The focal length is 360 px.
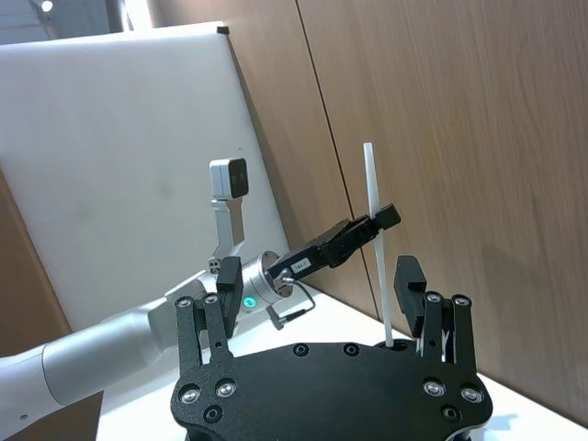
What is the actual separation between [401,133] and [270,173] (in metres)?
0.54

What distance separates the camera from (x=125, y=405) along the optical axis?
2.213ft

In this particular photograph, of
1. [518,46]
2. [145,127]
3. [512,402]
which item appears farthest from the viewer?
[145,127]

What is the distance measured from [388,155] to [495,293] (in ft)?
0.71

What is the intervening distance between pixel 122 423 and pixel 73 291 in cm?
36.2

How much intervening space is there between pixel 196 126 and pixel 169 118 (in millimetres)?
66

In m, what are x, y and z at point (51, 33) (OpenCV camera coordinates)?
(-1.333, -1.022, 1.953)

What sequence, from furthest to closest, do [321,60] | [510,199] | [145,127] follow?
[145,127] → [321,60] → [510,199]

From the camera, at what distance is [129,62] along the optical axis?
845 millimetres

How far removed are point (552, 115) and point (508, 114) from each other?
0.124ft

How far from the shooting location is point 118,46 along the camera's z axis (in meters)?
0.83

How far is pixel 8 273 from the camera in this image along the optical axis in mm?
791

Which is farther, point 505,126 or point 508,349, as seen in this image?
point 508,349

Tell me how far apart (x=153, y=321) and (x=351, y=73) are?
16.21 inches

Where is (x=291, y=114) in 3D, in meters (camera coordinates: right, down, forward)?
(-0.008, -0.213, 0.725)

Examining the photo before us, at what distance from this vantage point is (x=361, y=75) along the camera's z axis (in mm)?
492

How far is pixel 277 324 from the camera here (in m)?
0.41

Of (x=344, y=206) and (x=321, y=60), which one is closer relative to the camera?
(x=321, y=60)

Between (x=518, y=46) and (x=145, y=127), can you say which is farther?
(x=145, y=127)

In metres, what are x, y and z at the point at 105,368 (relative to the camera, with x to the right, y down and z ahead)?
(-0.197, 0.154, 0.370)

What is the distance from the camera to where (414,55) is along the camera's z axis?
39.9 centimetres

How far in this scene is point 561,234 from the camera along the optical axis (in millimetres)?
318

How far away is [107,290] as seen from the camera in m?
0.87
